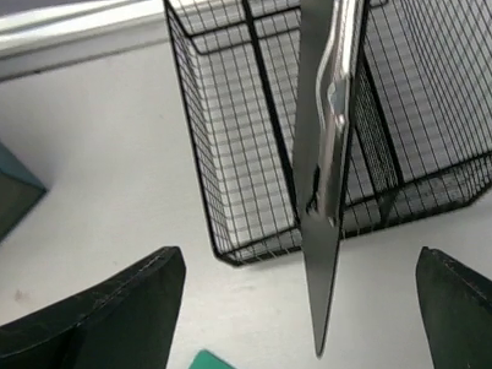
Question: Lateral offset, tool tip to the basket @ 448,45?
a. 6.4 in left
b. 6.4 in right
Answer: b. 6.4 in right

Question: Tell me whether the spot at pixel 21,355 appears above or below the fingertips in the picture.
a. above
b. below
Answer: b. below

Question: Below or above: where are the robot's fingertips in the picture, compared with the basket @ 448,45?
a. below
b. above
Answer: a. below

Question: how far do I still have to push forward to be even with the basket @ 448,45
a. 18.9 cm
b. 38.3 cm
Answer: b. 38.3 cm

